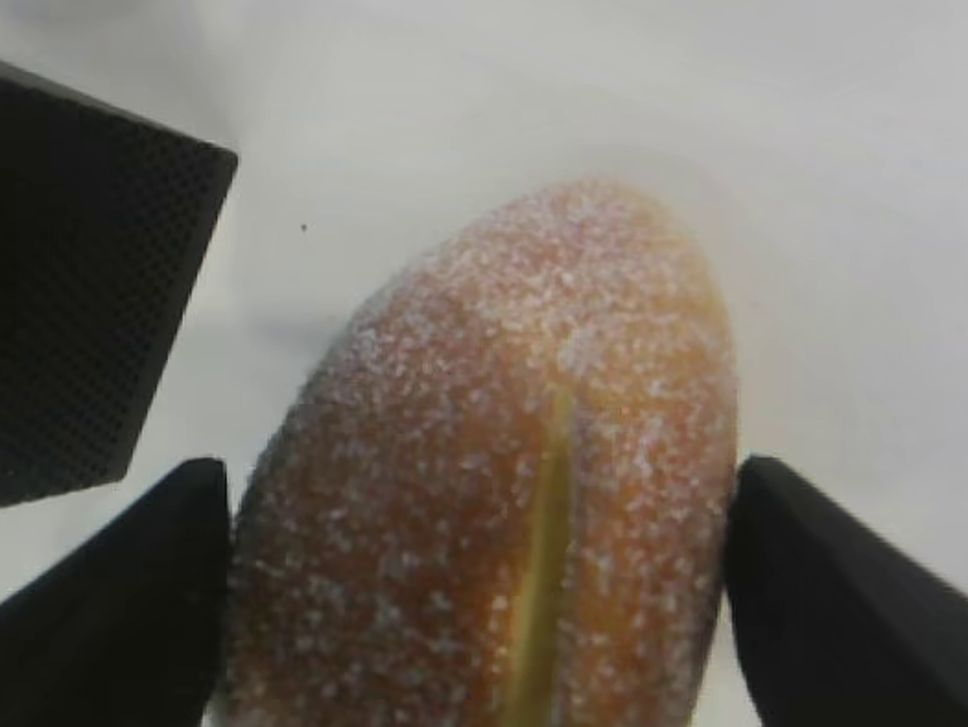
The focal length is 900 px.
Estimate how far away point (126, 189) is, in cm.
16.6
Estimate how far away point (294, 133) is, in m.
0.177
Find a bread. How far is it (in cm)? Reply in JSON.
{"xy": [482, 526], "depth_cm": 9.9}
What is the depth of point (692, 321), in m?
0.120
